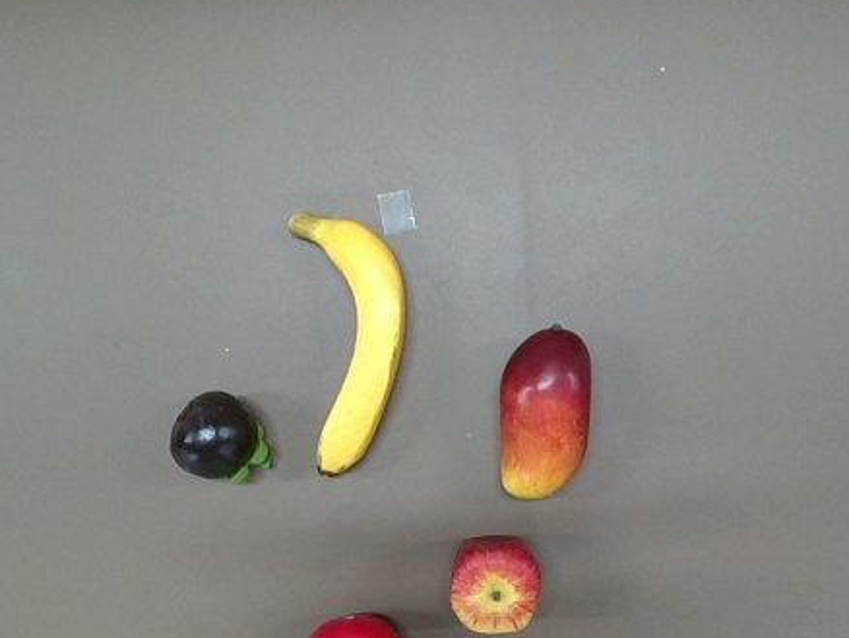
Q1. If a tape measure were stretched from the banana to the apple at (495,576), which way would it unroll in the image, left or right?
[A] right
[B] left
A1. [A] right

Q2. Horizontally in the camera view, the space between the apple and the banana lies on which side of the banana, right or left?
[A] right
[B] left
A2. [A] right

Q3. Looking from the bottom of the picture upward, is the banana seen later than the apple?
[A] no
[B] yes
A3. [B] yes

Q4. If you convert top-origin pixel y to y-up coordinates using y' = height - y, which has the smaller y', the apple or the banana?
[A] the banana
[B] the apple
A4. [B] the apple

